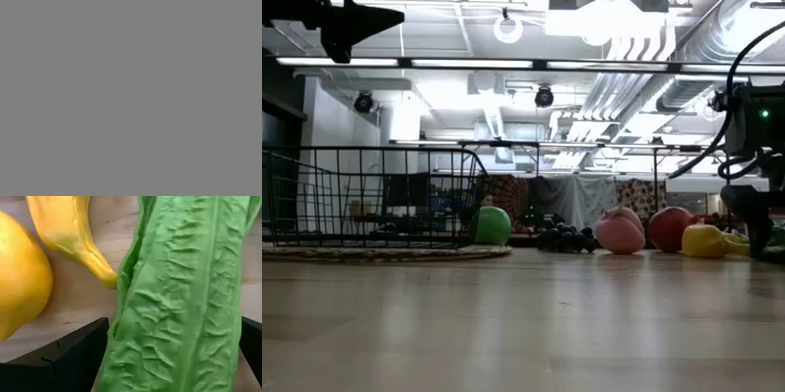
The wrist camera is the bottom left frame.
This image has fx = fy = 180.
Operator: How far does the lemon at pixel 5,276 sit to either side of the jaws, in mm? Roughly is fine.
Robot: left by 79
Operator: Do we move right or left to line up with the yellow banana at pixel 72,232?
Robot: left
Operator: Along the direction of approach, how far does the yellow banana at pixel 72,232 lie ahead of the tips, in mm? Roughly is fine. Number only.
Robot: 10
Operator: The long green leafy stalk at pixel 187,293: lateral and vertical shift needed to align the TCP, in mm? Roughly is fine.
Robot: right by 1; up by 30
Operator: Work out how far the long green leafy stalk at pixel 187,293 is from the camera's viewpoint. (in mm) Roughly is fine. Number only.
Robot: 72
